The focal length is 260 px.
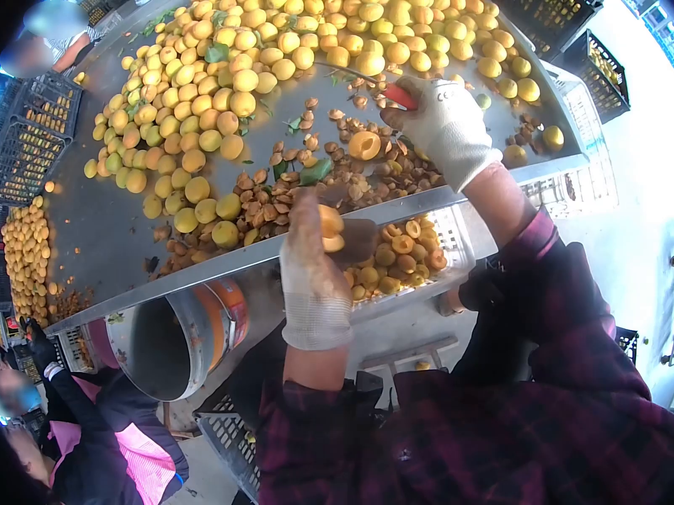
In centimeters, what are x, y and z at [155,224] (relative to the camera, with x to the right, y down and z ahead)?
(-33.7, -4.9, 39.0)

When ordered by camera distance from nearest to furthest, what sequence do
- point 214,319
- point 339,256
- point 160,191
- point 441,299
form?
point 339,256
point 160,191
point 214,319
point 441,299

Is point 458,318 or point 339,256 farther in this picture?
point 458,318

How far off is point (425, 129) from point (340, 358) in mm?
234

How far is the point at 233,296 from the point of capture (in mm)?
696

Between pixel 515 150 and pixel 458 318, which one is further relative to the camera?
pixel 458 318

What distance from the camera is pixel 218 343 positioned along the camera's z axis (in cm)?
56.1

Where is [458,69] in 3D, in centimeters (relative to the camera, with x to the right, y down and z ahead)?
(23.3, -36.0, 37.0)

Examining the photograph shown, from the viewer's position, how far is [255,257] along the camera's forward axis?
1.079 feet

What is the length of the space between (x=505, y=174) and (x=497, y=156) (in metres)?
0.02

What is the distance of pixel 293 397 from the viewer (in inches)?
8.58

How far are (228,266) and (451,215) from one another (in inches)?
17.16

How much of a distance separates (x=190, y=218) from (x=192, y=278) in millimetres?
95

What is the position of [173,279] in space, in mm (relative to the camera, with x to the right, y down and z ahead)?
(-247, 41, 331)

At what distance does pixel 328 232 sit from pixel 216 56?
42.4 cm

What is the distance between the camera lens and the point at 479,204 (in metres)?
0.22

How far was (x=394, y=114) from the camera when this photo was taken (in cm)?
25.1

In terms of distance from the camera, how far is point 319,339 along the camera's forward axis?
0.20 m

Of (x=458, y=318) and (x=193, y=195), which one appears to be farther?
(x=458, y=318)

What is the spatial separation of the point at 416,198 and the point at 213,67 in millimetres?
448

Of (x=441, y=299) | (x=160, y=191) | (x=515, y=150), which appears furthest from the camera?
(x=441, y=299)

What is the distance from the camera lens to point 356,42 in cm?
34.3

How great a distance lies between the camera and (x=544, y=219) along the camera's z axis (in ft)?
0.63
